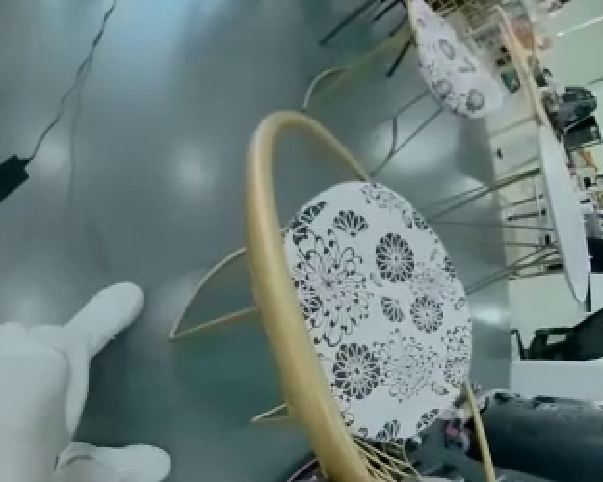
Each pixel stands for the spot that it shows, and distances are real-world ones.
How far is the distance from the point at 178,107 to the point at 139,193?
11.81 inches

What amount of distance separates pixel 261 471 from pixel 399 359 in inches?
23.96

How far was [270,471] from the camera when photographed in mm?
685

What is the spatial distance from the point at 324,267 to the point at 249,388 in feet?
1.777

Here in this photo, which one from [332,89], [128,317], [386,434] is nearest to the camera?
[386,434]

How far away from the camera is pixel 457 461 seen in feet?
1.960

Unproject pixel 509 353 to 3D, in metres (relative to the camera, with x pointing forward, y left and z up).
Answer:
(1.349, -1.229, -0.614)

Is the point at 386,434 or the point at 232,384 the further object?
the point at 232,384

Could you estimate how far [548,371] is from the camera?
113.7 cm

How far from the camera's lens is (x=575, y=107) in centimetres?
145.9

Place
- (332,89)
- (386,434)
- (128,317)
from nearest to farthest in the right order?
(386,434), (128,317), (332,89)

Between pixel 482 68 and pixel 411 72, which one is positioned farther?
pixel 411 72

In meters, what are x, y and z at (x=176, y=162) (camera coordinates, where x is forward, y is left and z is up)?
(0.862, 0.356, 0.231)

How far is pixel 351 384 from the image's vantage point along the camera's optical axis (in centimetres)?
36.3

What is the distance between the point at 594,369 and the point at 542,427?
2.090 ft

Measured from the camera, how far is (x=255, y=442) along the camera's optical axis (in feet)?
2.310

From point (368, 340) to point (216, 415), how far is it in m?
0.547

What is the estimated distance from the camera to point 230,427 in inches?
27.49

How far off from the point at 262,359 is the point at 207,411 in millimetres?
211

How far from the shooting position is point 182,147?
88.1cm

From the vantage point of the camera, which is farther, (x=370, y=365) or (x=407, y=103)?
(x=407, y=103)

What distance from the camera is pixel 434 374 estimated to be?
0.416 meters

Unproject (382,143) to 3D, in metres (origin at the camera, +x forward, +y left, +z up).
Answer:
(1.221, -0.321, 0.419)
